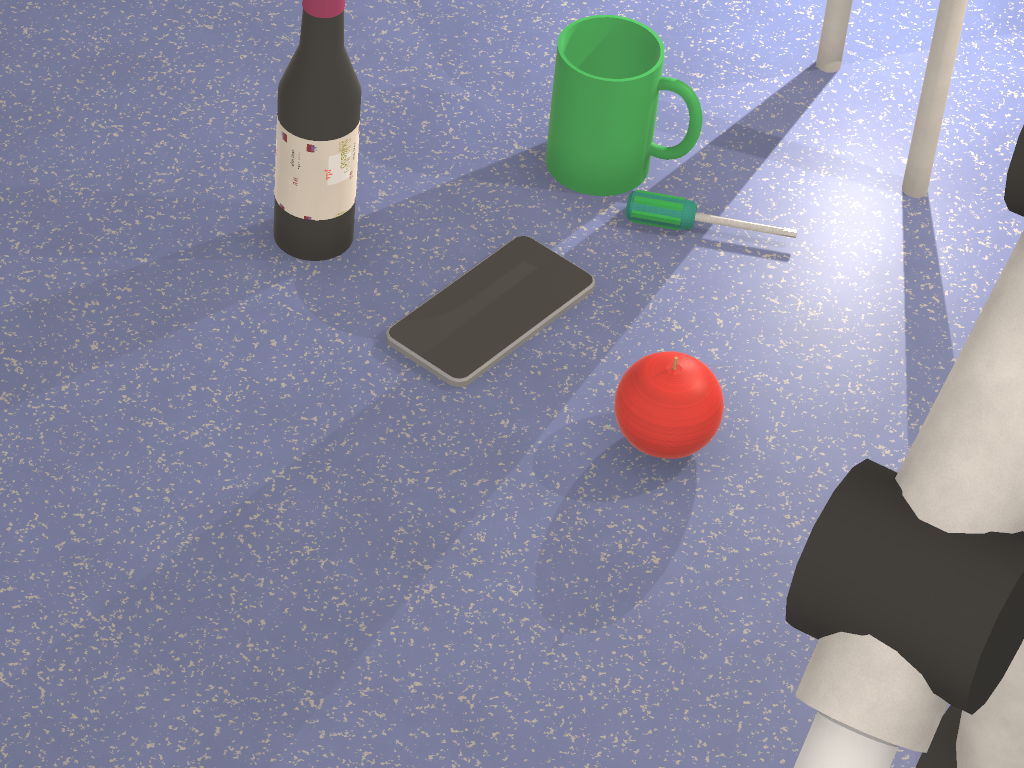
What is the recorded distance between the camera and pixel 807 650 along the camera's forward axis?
2.198 metres

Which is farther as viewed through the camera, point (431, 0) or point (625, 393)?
point (431, 0)

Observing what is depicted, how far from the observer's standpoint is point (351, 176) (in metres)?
2.406

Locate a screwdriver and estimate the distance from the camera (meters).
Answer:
(684,214), 2.482 meters

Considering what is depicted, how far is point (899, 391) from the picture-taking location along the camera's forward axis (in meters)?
2.388

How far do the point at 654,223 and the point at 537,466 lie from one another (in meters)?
0.274

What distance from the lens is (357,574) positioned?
221.8 cm

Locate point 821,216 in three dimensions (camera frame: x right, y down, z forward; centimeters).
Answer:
(23.7, -12.8, 252.3)

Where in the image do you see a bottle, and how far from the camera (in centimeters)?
(317, 139), 236.2 centimeters

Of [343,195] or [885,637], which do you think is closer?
[885,637]

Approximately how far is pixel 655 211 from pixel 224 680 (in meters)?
0.555

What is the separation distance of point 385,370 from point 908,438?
37.7 centimetres

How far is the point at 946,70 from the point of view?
2462mm

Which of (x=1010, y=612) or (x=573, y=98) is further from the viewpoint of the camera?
(x=573, y=98)

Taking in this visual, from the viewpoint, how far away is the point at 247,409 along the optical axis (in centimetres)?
232.4

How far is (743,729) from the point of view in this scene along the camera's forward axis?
214.4 cm

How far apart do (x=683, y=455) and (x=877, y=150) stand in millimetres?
406

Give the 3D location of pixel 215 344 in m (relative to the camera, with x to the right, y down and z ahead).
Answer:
(-0.213, -0.028, 2.370)

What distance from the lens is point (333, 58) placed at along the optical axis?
233.3 centimetres
